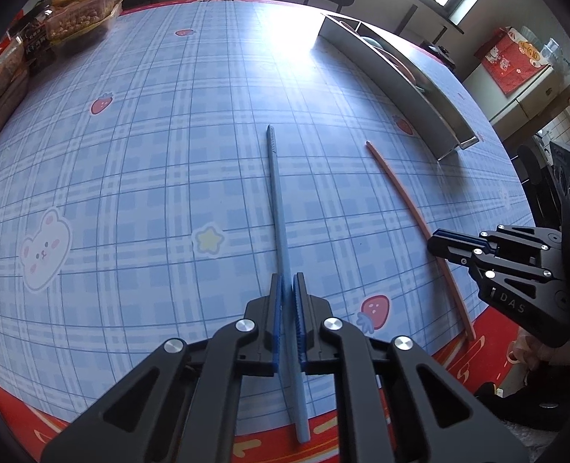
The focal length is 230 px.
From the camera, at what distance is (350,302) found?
14.1cm

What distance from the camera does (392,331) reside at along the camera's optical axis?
14.2 centimetres

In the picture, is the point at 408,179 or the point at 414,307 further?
the point at 408,179

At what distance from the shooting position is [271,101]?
17.9cm

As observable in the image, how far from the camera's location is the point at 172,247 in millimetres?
124

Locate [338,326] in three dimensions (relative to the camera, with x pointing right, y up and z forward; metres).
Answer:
(0.019, -0.034, 0.075)

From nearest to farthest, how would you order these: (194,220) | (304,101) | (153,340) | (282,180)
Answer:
1. (153,340)
2. (194,220)
3. (282,180)
4. (304,101)

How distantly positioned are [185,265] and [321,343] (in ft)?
0.292

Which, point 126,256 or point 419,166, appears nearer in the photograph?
point 126,256

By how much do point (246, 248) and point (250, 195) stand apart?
0.117 ft

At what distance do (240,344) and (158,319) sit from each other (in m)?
0.072

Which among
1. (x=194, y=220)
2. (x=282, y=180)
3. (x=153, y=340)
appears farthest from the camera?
(x=282, y=180)

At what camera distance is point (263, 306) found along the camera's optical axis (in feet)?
0.300

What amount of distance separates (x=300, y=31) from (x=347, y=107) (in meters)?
0.195

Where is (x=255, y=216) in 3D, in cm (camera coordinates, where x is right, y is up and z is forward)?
(-1.9, 1.0, 14.3)

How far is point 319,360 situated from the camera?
0.065 metres

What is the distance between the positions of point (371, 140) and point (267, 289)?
0.165 m

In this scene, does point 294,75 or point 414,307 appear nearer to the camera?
point 414,307

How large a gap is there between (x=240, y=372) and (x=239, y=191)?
0.364ft

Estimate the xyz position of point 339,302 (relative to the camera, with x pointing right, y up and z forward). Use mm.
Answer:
(35, -46, 139)

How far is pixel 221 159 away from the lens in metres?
0.150

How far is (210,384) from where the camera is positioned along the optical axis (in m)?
0.047

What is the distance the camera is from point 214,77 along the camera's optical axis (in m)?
0.175
